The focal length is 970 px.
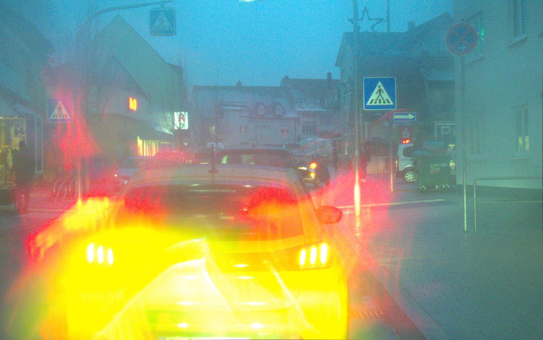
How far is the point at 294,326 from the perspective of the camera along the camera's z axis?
5.34m

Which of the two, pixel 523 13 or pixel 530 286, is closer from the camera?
pixel 530 286

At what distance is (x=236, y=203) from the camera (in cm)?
577

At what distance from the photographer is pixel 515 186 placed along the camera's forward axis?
24098mm

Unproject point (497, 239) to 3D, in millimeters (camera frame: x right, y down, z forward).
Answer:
(3653, 1160, 15511)

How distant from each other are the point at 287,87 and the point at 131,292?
1723 centimetres

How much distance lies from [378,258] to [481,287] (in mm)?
3615

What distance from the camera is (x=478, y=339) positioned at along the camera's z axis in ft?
25.5

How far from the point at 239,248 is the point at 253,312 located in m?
0.36

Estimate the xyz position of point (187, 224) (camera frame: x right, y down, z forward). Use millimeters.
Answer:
(-475, 332, 5575)

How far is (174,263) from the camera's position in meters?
5.39

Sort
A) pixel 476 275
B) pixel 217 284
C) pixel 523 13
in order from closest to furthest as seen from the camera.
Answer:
pixel 217 284 < pixel 476 275 < pixel 523 13

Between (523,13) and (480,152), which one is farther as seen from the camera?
(480,152)

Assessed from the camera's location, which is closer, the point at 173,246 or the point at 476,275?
the point at 173,246

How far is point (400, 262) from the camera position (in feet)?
43.4

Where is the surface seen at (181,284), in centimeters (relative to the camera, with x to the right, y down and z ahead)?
(-48, 64, 533)

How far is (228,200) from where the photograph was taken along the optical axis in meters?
5.80

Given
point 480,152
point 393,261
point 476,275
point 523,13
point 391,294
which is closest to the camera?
point 391,294

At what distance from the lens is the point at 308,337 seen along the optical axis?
5.32 meters

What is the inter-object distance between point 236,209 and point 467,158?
2411cm

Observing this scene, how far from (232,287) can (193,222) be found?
54 centimetres

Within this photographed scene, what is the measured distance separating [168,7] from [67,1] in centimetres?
296

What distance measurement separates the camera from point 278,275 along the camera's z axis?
209 inches
